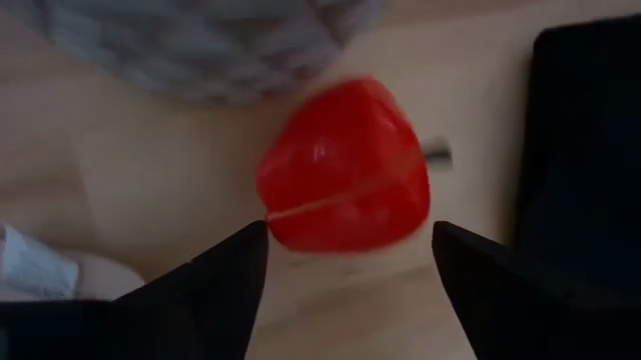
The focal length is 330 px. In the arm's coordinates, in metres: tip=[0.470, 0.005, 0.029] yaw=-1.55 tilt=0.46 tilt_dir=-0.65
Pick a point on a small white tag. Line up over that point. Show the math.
Small white tag: at (38, 271)
Spot straight below the gripper: (352, 239)
Gap right in the picture ≈ -0.100 m
Gap up in the picture ≈ -0.009 m
Picture right, in the arm's axes = (cos(yaw), sin(yaw)) = (cos(-1.55), sin(-1.55)) = (0.021, -1.000)
Picture up, in the arm's axes = (-sin(yaw), cos(yaw)) = (1.000, 0.021)
Move = gap right × picture right + gap up × picture up = -0.100 × (0.021, -1.000) + (-0.009) × (1.000, 0.021) = (-0.011, 0.100) m
Target = tip + move = (0.470, 0.005) + (-0.011, 0.100) = (0.459, 0.105) m
Distance to move = √((-0.011)² + 0.100²) = 0.101 m
Lined up before moving (within 0.02 m)? 0.101 ≥ 0.02, so no
